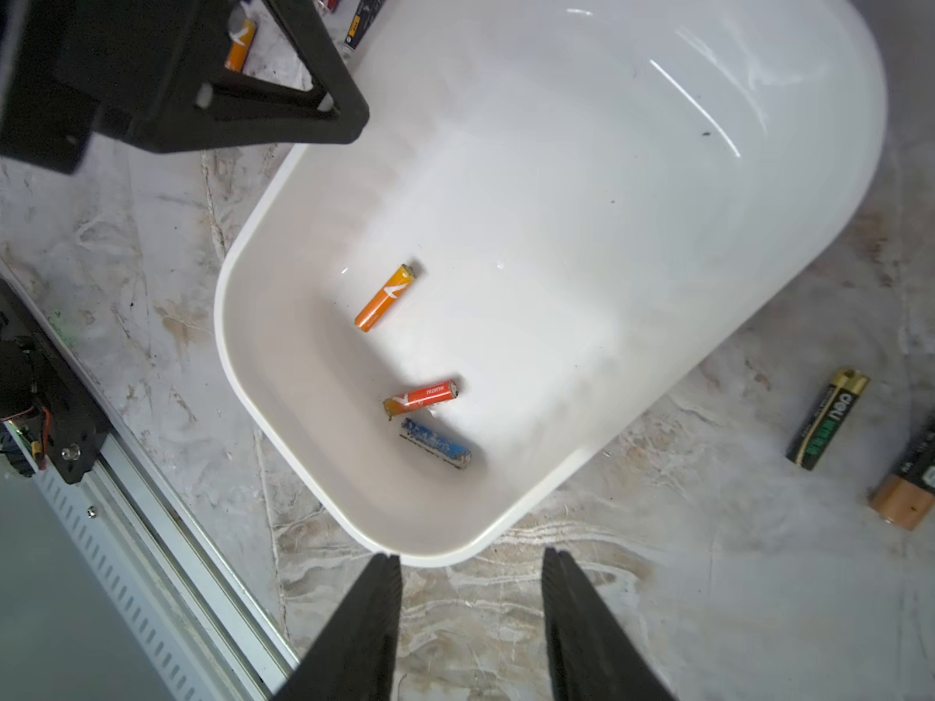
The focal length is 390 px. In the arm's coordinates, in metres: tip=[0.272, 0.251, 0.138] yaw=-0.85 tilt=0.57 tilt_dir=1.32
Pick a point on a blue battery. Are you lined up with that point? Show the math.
Blue battery: at (436, 444)
Spot straight below the gripper: (532, 483)
Gap right in the picture ≈ -0.064 m
Gap up in the picture ≈ -0.001 m
Picture right, in the arm's axes = (cos(yaw), sin(yaw)) = (cos(-0.85), sin(-0.85)) = (0.660, -0.751)
Picture up, in the arm's axes = (-sin(yaw), cos(yaw)) = (0.751, 0.660)
Move = gap right × picture right + gap up × picture up = -0.064 × (0.660, -0.751) + (-0.001) × (0.751, 0.660) = (-0.043, 0.047) m
Target = tip + move = (0.272, 0.251) + (-0.043, 0.047) = (0.229, 0.298) m
Distance to move = √((-0.043)² + 0.047²) = 0.064 m
Lined up (within 0.02 m)? 0.064 ≥ 0.02, so no
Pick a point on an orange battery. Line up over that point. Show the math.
Orange battery: at (401, 281)
Spot straight below the gripper: (532, 483)
Gap right in the picture ≈ -0.082 m
Gap up in the picture ≈ 0.085 m
Picture right, in the arm's axes = (cos(yaw), sin(yaw)) = (cos(-0.85), sin(-0.85)) = (0.660, -0.751)
Picture up, in the arm's axes = (-sin(yaw), cos(yaw)) = (0.751, 0.660)
Move = gap right × picture right + gap up × picture up = -0.082 × (0.660, -0.751) + 0.085 × (0.751, 0.660) = (0.010, 0.118) m
Target = tip + move = (0.272, 0.251) + (0.010, 0.118) = (0.282, 0.369) m
Distance to move = √(0.010² + 0.118²) = 0.118 m
Lined up to begin with (within 0.02 m)? 0.118 ≥ 0.02, so no
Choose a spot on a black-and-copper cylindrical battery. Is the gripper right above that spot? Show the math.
Black-and-copper cylindrical battery: at (923, 465)
Spot straight below the gripper: (532, 483)
Gap right in the picture ≈ 0.145 m
Gap up in the picture ≈ 0.008 m
Picture right, in the arm's axes = (cos(yaw), sin(yaw)) = (cos(-0.85), sin(-0.85)) = (0.660, -0.751)
Picture up, in the arm's axes = (-sin(yaw), cos(yaw)) = (0.751, 0.660)
Move = gap right × picture right + gap up × picture up = 0.145 × (0.660, -0.751) + 0.008 × (0.751, 0.660) = (0.102, -0.104) m
Target = tip + move = (0.272, 0.251) + (0.102, -0.104) = (0.374, 0.147) m
Distance to move = √(0.102² + (-0.104)²) = 0.146 m
Lined up (within 0.02 m)? 0.146 ≥ 0.02, so no
